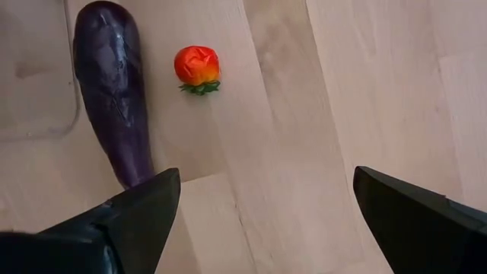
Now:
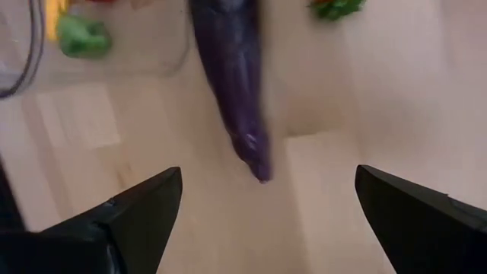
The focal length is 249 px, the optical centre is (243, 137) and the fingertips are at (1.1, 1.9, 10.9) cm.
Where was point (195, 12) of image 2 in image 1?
[84, 92]
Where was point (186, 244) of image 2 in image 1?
out of view
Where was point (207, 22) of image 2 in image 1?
[96, 100]
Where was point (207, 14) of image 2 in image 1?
[96, 94]
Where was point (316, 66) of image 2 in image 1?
[193, 129]
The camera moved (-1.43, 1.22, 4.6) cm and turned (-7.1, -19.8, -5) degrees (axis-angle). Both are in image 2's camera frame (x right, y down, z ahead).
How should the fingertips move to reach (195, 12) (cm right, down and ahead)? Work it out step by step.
In image 1: (84, 92)
Lens distortion: small
Without the rotation = (84, 92) rotated by (7.1, 19.8, 5) degrees = (189, 59)
Shift in y = 59 - 12 = 47 px
Pixels from centre = 59 - 137 = -78 px
Depth = (focal length × move down - pixels from centre × move ahead) / shift = (249 × 1.22 - (-78) × 4.6) / 47 = (303.78 - (-358.8)) / 47 = 662.58 / 47 = 14.1 cm
Right of the camera = (x - centre x) × depth / focal length = (195 - 243) × 14.1 / 249 = -2.7 cm
Down from the camera = (y - centre y) × depth / focal length = (12 - 137) × 14.1 / 249 = -7.1 cm
Offset = (right, down, depth) - fingertips = (-2.7, -7.1, 14.1) - (1.1, 1.9, 10.9) = (-3.8, -9.0, 3.2) cm
Is that point where the fingertips would close? no
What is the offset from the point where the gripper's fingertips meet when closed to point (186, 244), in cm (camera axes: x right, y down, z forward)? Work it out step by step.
In image 1: out of view, so can't triangulate
Depth by eye ≈ 22.2 cm
Right of the camera ≈ -5.1 cm
Down from the camera ≈ 9.7 cm
Offset = (right, down, depth) - fingertips = (-5.1, 9.7, 22.2) - (1.1, 1.9, 10.9) = (-6.2, 7.8, 11.3) cm
Is that point where the fingertips would close? no
